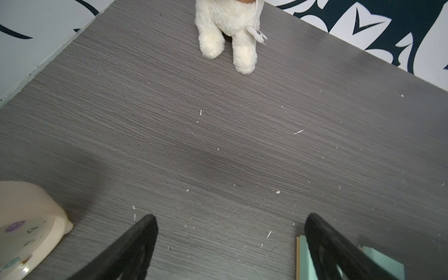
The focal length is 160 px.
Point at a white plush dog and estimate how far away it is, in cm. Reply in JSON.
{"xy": [231, 16], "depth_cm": 24.9}
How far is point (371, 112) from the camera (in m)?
0.371
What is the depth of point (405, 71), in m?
0.474
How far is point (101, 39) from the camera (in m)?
0.285
